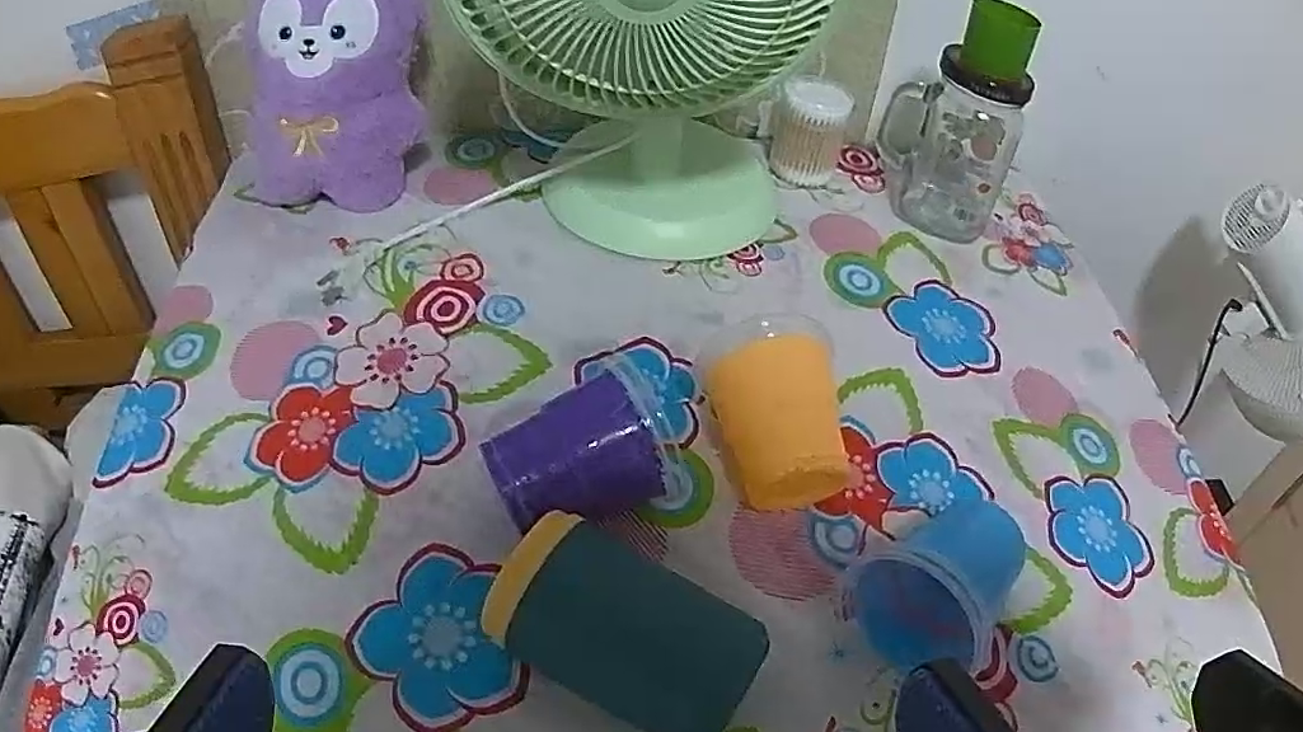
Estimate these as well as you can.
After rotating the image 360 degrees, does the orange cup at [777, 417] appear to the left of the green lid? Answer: yes
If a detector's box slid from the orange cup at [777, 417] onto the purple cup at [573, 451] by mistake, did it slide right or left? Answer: left
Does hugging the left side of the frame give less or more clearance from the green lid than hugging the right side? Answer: more
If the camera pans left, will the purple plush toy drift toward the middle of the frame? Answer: yes
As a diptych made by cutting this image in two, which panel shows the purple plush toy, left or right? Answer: left
